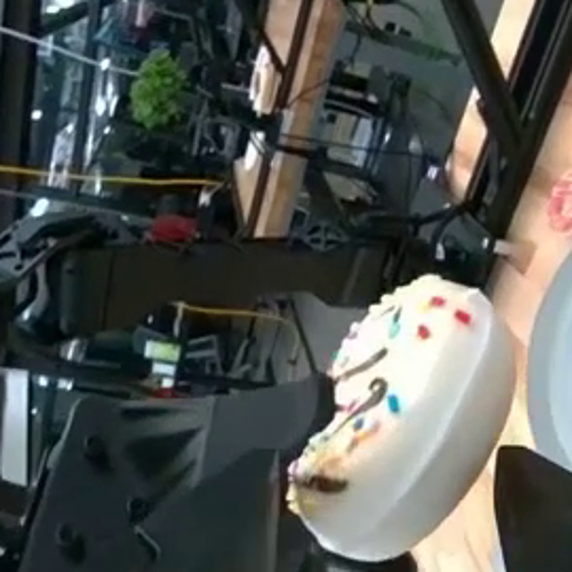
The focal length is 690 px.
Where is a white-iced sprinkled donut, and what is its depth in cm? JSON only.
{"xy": [414, 407], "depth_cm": 9.2}
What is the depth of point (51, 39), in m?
3.495
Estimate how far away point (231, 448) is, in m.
0.147
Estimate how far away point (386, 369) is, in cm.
9.9
